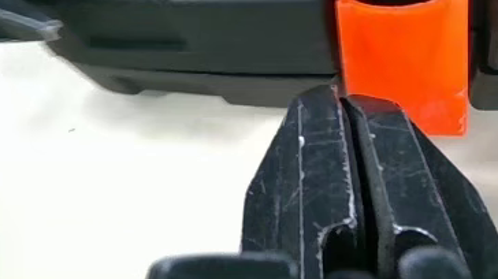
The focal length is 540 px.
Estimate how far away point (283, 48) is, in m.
0.139
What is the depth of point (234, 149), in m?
0.162
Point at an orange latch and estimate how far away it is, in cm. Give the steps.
Pixel: (405, 54)
Edges: (341, 58), (468, 58)
Span in pixels = 468 − 341 = 127 px
Real span ≈ 2.9 cm
Distance from the camera = focal length × real span ÷ span in pixels = 540 × 2.9 ÷ 127 = 12.3 cm
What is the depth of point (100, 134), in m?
0.174
